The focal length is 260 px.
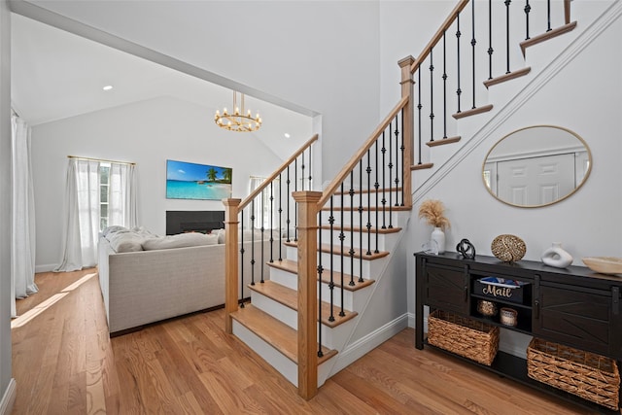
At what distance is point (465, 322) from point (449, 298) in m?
0.34

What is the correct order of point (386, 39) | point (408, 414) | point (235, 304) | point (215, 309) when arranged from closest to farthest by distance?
point (408, 414), point (235, 304), point (215, 309), point (386, 39)

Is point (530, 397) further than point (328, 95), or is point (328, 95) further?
point (328, 95)

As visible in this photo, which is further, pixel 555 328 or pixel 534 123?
pixel 534 123

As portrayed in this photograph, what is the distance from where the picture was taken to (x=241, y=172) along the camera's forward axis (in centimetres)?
755

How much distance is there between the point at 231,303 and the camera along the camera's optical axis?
2453 mm

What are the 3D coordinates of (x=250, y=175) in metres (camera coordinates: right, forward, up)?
(-1.78, 7.73, 0.94)

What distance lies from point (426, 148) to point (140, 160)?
5794mm

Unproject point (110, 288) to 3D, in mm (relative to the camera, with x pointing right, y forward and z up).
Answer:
(-1791, 2355, -720)

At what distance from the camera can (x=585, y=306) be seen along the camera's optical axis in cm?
144

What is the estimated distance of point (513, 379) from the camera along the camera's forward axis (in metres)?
1.68

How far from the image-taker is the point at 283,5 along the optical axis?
270cm

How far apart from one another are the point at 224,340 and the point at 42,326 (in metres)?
1.87

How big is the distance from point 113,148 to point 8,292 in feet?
16.2

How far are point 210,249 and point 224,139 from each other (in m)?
5.01

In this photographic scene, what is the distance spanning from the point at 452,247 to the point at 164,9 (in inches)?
118

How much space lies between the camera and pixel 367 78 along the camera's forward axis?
361 centimetres

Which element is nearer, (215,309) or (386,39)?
(215,309)

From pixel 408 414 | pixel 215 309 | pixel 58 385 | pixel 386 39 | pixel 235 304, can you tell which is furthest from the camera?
pixel 386 39

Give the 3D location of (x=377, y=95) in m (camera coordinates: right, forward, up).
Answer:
(0.95, 3.76, 1.59)

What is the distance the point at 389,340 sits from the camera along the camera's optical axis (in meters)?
2.28

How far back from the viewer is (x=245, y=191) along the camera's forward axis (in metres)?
7.68

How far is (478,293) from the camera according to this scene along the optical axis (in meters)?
1.83
